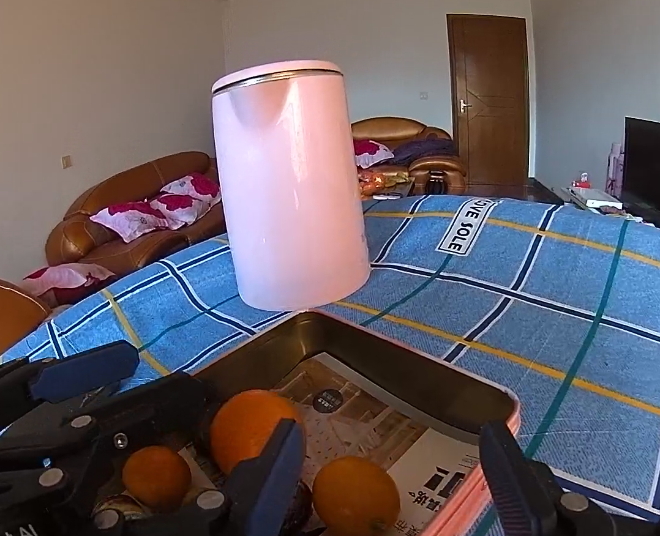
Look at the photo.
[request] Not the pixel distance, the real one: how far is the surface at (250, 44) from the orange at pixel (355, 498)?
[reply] Roughly 4.84 m
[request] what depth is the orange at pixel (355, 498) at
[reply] Roughly 0.13 m
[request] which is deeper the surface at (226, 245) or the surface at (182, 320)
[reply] The surface at (226, 245)
